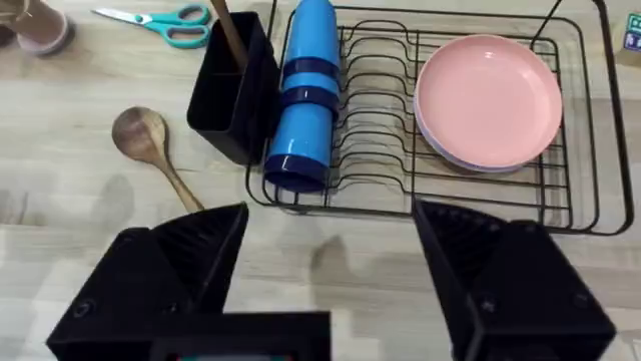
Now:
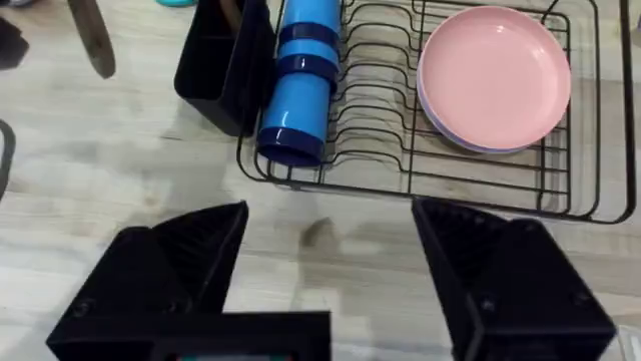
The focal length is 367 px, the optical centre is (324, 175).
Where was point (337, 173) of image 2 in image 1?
[342, 197]
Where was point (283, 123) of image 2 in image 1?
[289, 150]
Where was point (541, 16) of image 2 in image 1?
[530, 42]
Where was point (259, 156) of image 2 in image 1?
[267, 183]
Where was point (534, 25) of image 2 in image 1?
[523, 50]
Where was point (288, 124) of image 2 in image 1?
[294, 151]
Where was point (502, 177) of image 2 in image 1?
[503, 195]
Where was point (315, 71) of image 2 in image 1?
[318, 101]
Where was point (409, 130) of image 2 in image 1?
[409, 153]
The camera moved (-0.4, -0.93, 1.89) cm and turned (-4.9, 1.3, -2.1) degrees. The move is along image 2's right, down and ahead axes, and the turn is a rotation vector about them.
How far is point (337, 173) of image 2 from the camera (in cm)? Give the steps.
Same point in image 1: (342, 197)
Lens distortion: small
With the camera's turn undone = (342, 197) rotated by (4.9, -1.3, 2.1) degrees = (333, 166)
Parallax in y = 166 − 173 = -7 px, too small to triangulate
Depth by eye ≈ 46.9 cm
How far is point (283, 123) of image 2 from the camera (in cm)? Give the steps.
Same point in image 1: (289, 150)
Lens distortion: small
With the camera's turn undone = (289, 150) rotated by (4.9, -1.3, 2.1) degrees = (282, 117)
Parallax in y = 117 − 123 = -6 px, too small to triangulate
Depth by eye ≈ 38.2 cm
